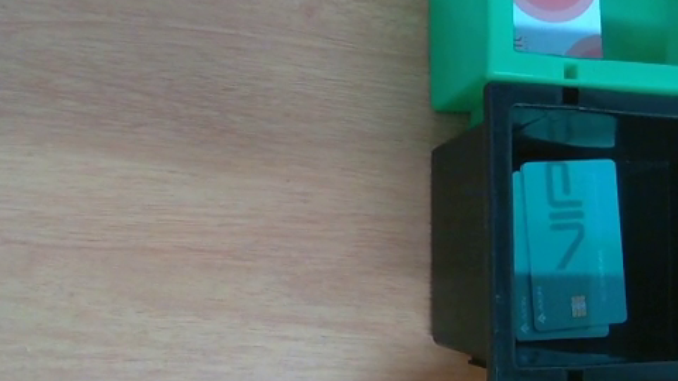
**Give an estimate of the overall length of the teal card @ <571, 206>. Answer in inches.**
around 3.3 in

